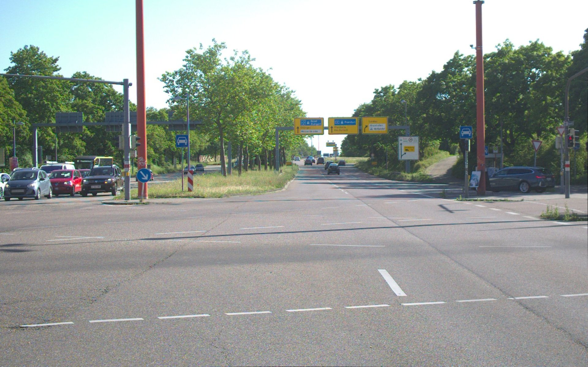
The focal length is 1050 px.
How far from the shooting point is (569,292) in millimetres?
13072

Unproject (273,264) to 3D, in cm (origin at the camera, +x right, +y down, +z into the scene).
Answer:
(-28, 132, 1644)

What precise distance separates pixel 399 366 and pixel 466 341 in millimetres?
1452

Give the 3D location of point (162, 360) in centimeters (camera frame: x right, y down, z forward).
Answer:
(-106, 147, 858)

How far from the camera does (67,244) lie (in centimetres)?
2052

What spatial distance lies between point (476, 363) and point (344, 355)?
1108 mm

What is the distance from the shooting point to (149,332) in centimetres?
997

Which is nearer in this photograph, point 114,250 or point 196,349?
point 196,349

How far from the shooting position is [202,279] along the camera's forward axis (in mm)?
14221

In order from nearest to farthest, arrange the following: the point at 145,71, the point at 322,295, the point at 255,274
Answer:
the point at 322,295 → the point at 255,274 → the point at 145,71

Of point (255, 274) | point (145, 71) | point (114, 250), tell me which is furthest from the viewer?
point (145, 71)

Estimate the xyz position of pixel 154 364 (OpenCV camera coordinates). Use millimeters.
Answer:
(-1107, 1472, 8424)

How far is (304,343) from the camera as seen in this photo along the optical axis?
936cm

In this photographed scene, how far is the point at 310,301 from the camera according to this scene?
39.7ft

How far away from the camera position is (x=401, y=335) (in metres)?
9.96

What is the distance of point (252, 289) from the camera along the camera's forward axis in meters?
13.2

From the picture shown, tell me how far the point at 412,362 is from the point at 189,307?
3830 mm

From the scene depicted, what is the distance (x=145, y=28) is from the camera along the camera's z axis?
47795 millimetres

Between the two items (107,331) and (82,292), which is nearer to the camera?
(107,331)

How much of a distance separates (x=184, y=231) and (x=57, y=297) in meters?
11.9

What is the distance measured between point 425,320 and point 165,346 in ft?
9.55

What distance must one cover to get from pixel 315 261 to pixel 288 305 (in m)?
5.26

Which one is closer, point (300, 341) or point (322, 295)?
point (300, 341)
